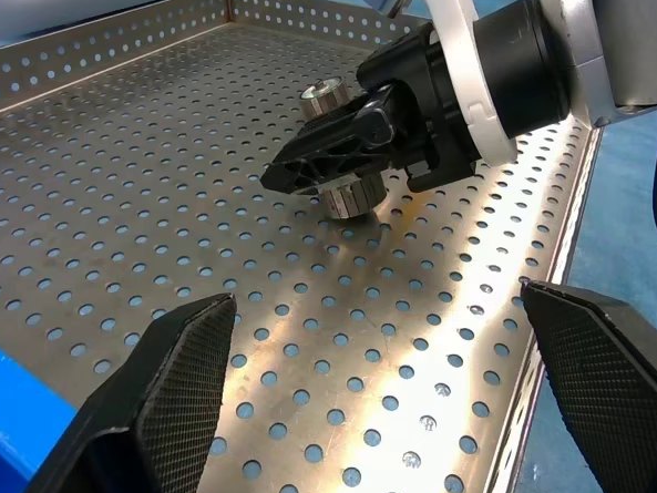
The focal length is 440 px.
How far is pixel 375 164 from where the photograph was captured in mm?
197

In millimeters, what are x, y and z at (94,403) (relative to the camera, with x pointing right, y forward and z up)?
(-35, 65, -23)

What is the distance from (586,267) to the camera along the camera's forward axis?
0.24 m

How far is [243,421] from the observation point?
173 mm

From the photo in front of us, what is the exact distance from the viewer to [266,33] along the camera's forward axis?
477 millimetres

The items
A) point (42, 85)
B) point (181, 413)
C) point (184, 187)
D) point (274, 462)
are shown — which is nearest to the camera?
point (181, 413)

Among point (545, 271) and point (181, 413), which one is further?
point (545, 271)

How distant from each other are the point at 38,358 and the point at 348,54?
0.38m

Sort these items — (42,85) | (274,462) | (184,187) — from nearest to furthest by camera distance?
(274,462) → (184,187) → (42,85)

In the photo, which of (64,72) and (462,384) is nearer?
(462,384)

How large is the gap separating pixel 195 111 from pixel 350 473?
29.6cm

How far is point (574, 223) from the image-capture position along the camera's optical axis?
0.26m

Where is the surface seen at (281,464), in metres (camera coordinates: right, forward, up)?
(-0.017, 0.161, -0.081)

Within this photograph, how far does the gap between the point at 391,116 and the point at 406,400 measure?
0.11 meters

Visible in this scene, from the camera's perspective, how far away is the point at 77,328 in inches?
7.99

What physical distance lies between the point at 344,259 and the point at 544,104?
123 millimetres

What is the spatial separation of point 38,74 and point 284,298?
0.30 m

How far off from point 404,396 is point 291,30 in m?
0.42

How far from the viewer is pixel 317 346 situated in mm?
199

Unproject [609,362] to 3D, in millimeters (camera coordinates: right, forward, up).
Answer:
(46, 70, -19)

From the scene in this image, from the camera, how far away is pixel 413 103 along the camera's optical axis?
177 millimetres

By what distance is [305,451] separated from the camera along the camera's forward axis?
16.5 centimetres

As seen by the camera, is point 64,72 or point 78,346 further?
point 64,72
